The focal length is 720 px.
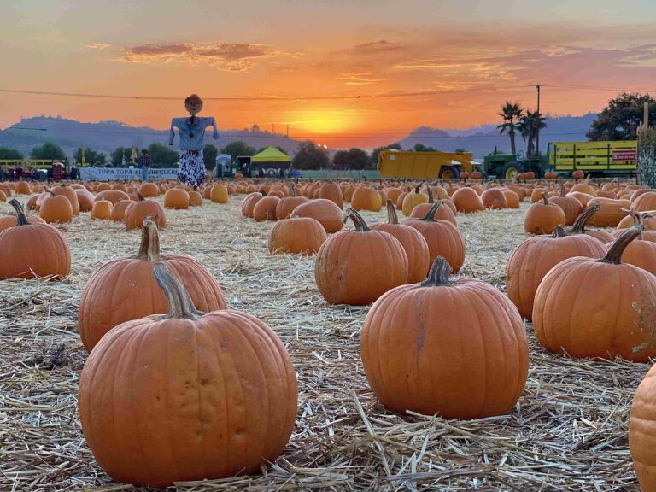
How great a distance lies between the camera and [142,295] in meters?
3.71

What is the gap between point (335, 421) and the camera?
9.57 ft

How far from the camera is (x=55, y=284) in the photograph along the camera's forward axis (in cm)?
621

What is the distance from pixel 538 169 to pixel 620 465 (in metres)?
40.2

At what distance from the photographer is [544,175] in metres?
41.1

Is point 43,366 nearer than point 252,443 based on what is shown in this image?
No

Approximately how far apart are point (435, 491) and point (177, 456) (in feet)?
2.78

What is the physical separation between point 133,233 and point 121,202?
231 cm

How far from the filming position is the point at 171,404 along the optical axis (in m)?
2.36

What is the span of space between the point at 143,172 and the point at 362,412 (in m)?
30.1

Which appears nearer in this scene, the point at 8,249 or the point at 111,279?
the point at 111,279

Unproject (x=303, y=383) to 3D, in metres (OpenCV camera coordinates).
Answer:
(-0.12, 0.66, 3.50)

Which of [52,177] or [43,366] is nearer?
[43,366]

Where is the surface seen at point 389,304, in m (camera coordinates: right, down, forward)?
(0.28, 0.27, 3.29)

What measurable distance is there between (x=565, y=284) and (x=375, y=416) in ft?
4.93

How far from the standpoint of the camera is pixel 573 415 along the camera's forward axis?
9.95 ft

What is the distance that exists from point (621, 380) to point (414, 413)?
1.24 meters

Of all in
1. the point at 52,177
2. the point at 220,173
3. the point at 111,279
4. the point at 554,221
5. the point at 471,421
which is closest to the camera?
the point at 471,421

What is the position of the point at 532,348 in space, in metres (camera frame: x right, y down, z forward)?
(1.21, 0.60, 4.26)

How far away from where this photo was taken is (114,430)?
2.38 meters

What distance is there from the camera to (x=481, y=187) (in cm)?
2150

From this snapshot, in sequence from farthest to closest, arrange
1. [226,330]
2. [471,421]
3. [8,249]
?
[8,249] → [471,421] → [226,330]

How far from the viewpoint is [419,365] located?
3084mm
